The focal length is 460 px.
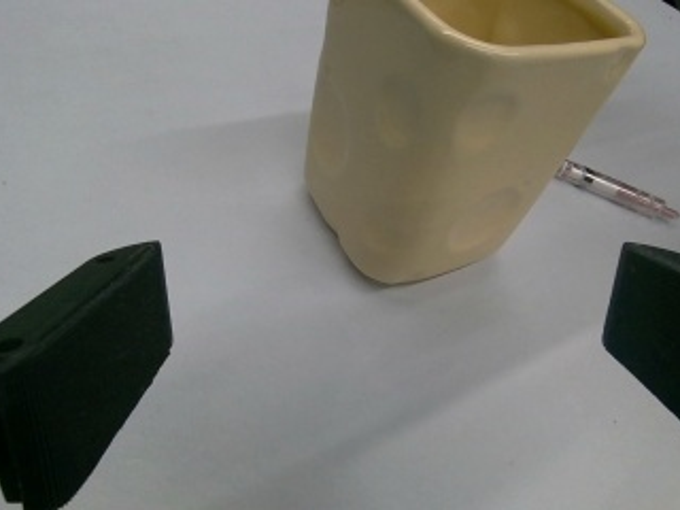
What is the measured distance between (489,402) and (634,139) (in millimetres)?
249

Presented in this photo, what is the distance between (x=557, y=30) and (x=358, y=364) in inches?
5.70

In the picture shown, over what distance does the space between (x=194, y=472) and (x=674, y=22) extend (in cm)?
63.7

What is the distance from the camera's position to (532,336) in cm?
19.8

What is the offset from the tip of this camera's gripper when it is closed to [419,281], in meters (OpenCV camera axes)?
(0.022, 0.010, 0.094)

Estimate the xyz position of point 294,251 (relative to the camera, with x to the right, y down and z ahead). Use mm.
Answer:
(-20, -1, 204)

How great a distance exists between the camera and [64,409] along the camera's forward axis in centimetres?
6.4

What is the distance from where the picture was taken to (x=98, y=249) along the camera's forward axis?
0.187 m

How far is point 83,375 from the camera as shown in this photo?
6.7 cm

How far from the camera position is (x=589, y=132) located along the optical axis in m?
0.310

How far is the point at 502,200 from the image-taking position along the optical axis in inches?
6.80

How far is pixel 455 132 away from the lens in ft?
0.436

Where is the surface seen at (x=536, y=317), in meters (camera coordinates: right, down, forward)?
(0.089, 0.028, 0.205)

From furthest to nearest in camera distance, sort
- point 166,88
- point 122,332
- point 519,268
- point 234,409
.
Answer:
1. point 166,88
2. point 519,268
3. point 234,409
4. point 122,332

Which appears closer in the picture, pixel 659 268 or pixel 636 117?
pixel 659 268

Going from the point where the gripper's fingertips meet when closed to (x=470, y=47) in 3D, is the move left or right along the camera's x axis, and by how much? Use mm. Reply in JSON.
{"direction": "right", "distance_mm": 19}

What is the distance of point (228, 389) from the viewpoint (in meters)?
0.161

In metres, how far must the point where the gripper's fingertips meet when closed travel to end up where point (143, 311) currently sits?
0.057

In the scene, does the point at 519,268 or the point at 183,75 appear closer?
the point at 519,268

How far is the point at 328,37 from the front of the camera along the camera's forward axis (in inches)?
6.36

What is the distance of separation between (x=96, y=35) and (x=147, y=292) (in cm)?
26.1

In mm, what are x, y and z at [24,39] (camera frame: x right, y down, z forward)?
(-176, -120, 262)

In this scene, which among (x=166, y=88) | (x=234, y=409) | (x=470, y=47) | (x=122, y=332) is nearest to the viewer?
(x=122, y=332)

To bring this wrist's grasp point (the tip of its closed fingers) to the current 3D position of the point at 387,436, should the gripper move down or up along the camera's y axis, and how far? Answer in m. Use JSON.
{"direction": "down", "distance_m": 0.062}

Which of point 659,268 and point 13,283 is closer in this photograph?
point 659,268

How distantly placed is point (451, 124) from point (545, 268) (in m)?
0.124

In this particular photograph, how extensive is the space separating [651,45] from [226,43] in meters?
0.404
